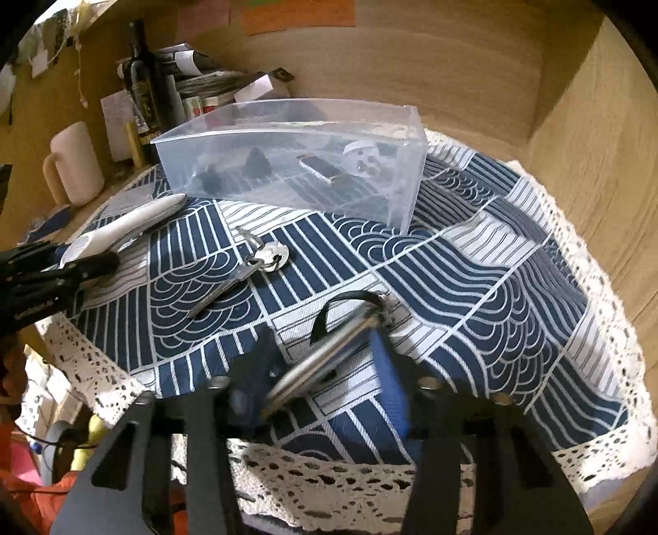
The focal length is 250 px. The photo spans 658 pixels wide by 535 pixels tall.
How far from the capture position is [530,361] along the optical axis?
0.354 ft

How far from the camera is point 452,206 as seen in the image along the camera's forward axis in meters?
0.221

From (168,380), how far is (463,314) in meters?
0.164

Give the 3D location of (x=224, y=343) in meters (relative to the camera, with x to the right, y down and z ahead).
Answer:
(-0.054, 0.039, 0.129)

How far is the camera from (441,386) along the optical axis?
0.234 feet

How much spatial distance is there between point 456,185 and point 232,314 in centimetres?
26.4

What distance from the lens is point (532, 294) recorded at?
13.1cm

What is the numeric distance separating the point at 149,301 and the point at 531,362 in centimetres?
25.4

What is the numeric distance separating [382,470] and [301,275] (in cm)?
12.3

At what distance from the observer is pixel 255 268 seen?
15.9 centimetres

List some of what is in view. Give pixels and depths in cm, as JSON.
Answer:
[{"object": "metal tube", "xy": [325, 354], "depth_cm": 10.6}, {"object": "bin", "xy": [288, 165], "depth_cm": 18.3}]

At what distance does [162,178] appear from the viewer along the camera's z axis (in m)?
0.295

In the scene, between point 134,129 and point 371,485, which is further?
point 134,129

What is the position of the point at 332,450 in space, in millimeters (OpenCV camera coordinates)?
(4, 70, 82)

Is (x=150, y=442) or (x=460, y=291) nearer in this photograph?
(x=150, y=442)

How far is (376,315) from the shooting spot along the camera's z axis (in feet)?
0.392

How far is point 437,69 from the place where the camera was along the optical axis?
273 mm

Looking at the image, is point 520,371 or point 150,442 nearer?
point 150,442
